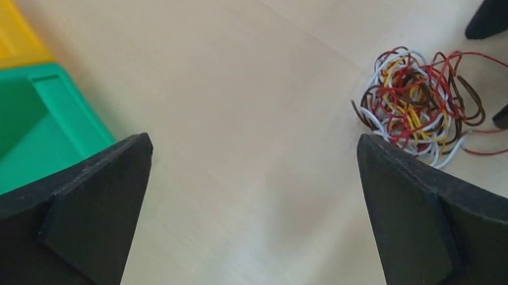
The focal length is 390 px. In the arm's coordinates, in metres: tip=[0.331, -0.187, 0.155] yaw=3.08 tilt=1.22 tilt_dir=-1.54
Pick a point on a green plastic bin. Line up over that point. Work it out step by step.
Green plastic bin: at (24, 124)
Going straight down, the gripper lands at: (309, 181)
Gap right in the picture ≈ -0.243 m
Gap up in the picture ≈ 0.053 m
Picture right, in the arm's axes = (cos(yaw), sin(yaw)) = (cos(3.08), sin(3.08)) = (-0.998, 0.062)
Picture up, in the arm's axes = (-sin(yaw), cos(yaw)) = (-0.062, -0.998)
Move = gap right × picture right + gap up × picture up = -0.243 × (-0.998, 0.062) + 0.053 × (-0.062, -0.998) = (0.239, -0.068) m
New position = tip + move = (0.331, -0.187) + (0.239, -0.068) = (0.570, -0.255) m
Length of the move = √(0.239² + (-0.068)²) = 0.248 m
Lined up already (within 0.02 m)? 0.248 ≥ 0.02, so no
